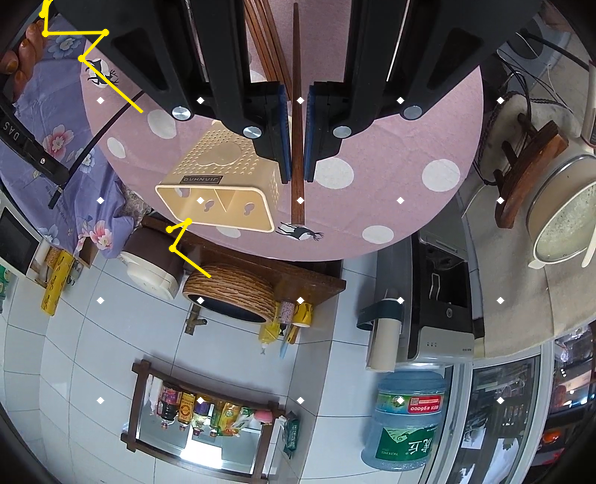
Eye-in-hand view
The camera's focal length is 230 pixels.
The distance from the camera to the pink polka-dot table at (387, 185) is 0.362 m.
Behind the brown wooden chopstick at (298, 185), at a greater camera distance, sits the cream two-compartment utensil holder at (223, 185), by 0.090 m.
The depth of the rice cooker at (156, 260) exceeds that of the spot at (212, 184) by 0.424 m.
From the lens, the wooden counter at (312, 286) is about 0.826 m away.
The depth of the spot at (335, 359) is 0.731 m.
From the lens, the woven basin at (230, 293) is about 0.715 m away.
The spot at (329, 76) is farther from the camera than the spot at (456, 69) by 0.189 m.
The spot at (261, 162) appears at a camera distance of 0.230 m.
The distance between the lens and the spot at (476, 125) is 0.218 m.
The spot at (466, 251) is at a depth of 0.774 m.
